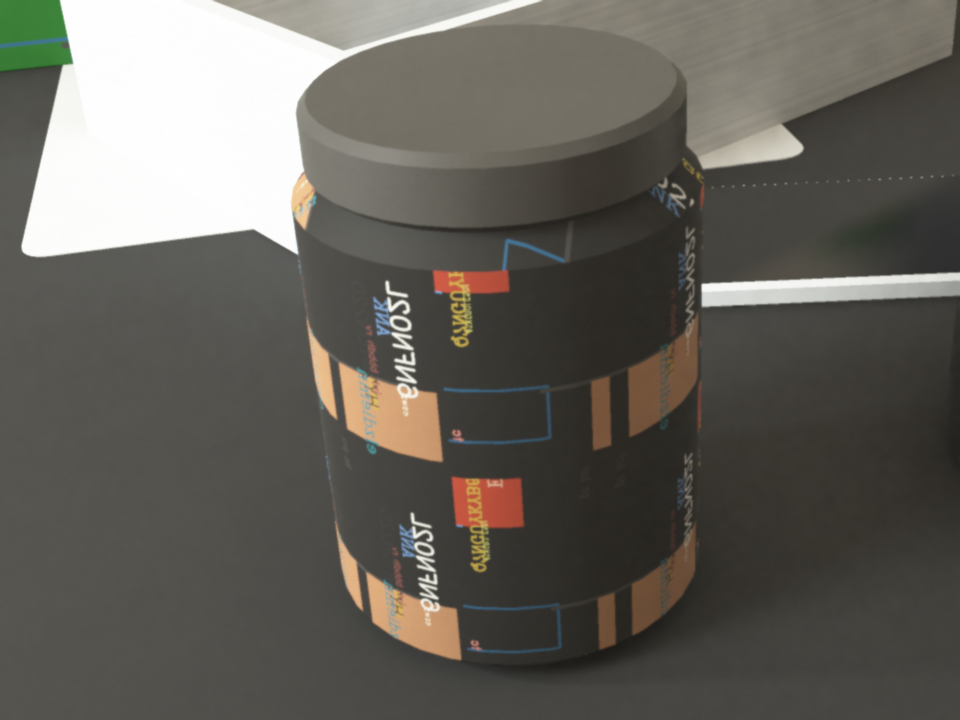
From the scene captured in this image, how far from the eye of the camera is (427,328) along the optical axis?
0.262m

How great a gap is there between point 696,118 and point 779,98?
45mm

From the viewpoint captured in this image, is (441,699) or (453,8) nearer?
(441,699)

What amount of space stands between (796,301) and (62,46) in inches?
15.55

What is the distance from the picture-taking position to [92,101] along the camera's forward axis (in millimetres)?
583

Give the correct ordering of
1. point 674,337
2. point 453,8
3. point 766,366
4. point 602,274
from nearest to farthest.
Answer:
point 602,274, point 674,337, point 766,366, point 453,8

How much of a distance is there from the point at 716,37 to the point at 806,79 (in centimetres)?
5.8

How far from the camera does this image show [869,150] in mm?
532

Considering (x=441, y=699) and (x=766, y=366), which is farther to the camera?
(x=766, y=366)

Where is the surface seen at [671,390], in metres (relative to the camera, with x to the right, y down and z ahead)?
(0.037, 0.006, 0.284)

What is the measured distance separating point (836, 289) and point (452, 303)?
8.09 inches

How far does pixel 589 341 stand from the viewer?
265 millimetres

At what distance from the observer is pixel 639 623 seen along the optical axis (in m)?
0.304

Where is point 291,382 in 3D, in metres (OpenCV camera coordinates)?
(-0.054, 0.006, 0.415)

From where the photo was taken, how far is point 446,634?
299mm

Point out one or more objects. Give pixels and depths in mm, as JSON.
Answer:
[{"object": "jar", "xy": [506, 334], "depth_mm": 260}]

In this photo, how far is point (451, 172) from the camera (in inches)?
9.79

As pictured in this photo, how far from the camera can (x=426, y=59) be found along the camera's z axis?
0.293m
